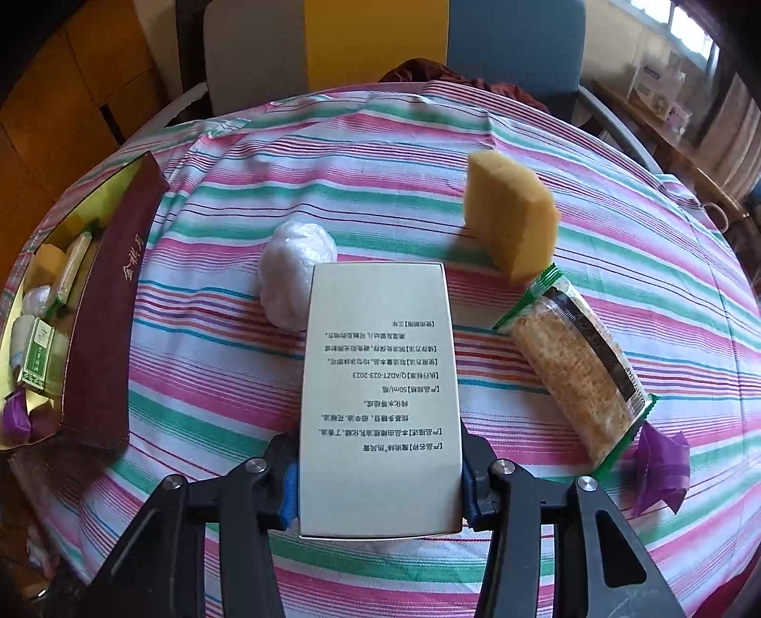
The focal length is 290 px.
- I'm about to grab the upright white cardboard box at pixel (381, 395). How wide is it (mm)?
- 51 mm wide.
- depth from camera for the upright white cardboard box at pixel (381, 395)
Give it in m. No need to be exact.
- Depth: 0.09 m.
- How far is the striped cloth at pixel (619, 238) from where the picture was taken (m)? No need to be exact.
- Depth: 0.19 m.
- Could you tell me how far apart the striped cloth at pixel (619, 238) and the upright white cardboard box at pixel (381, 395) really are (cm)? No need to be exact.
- I'd say 26 cm.
